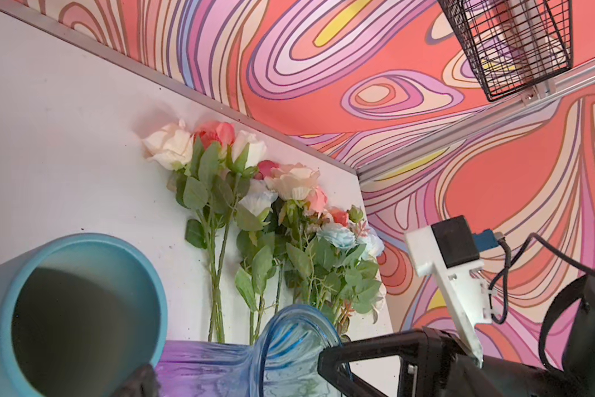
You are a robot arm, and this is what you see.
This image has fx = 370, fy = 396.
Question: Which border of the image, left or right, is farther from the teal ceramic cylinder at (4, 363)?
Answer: right

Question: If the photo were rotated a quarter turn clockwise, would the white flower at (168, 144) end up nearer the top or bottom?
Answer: top

